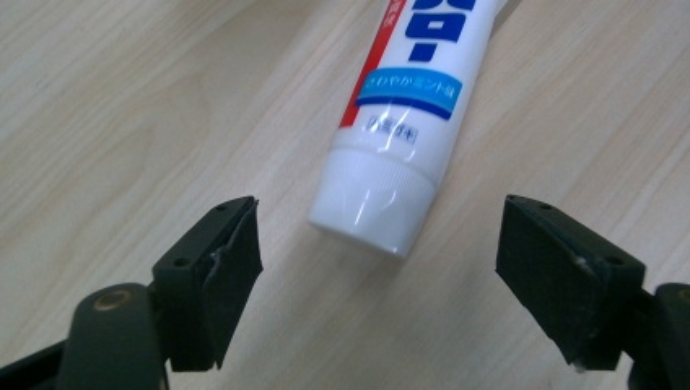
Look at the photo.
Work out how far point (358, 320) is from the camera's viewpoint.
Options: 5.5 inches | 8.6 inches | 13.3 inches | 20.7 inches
5.5 inches
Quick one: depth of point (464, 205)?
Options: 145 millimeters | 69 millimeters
145 millimeters
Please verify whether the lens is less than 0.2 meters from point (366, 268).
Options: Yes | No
Yes
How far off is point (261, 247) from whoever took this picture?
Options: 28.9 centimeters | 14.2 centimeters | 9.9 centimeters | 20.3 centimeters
14.2 centimeters
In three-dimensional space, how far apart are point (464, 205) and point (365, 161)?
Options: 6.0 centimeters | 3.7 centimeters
6.0 centimeters
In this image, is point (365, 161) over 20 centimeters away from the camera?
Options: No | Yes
No
